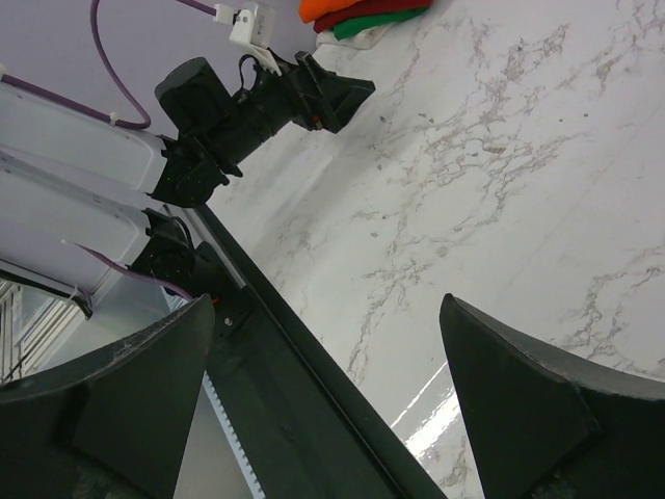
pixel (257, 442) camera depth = 0.453 m
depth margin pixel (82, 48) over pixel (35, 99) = 0.258 m
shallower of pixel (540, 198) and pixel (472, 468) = pixel (472, 468)
